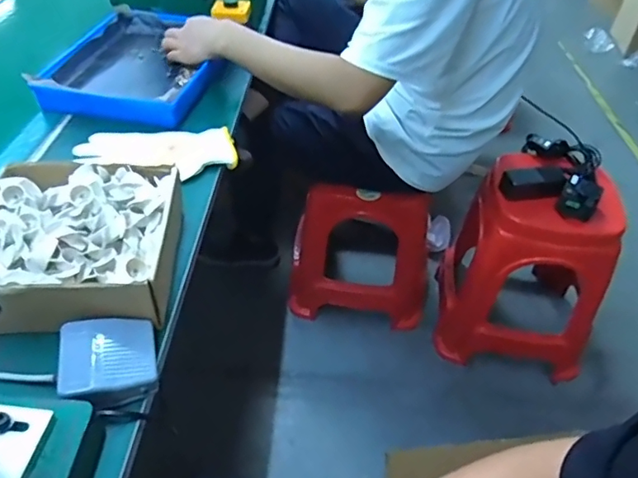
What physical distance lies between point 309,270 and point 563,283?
0.716 meters

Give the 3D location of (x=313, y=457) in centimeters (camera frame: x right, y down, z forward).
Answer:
(-1.3, 50.7, 119.4)

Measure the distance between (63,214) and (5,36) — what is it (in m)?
1.406

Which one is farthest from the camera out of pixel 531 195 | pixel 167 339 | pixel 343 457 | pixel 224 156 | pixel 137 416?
pixel 343 457

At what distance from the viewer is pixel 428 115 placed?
98.7 cm

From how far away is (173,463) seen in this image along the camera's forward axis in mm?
1001

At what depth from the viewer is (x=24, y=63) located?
165.9 cm

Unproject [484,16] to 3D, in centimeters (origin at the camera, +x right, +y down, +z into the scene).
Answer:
(26.3, -35.2, 81.8)

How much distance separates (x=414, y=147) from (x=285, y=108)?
0.286 meters

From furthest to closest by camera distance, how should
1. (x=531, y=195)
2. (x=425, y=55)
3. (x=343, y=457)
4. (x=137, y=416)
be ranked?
(x=343, y=457) → (x=531, y=195) → (x=425, y=55) → (x=137, y=416)

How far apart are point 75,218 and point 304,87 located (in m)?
0.421

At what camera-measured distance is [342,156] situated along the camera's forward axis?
1125 millimetres

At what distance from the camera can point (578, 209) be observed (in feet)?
3.462

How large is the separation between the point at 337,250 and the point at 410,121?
69.4 centimetres

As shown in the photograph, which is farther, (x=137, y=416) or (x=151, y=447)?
(x=151, y=447)

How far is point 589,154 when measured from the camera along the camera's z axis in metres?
1.161

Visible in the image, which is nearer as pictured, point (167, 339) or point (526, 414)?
point (167, 339)

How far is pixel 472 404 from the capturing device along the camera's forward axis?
1293 millimetres

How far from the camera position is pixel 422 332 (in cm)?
144.1

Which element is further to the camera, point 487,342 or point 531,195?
point 487,342

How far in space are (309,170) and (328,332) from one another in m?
0.475

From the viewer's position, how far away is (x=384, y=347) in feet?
4.546

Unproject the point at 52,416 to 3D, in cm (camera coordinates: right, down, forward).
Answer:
(-20.8, 13.9, 40.2)
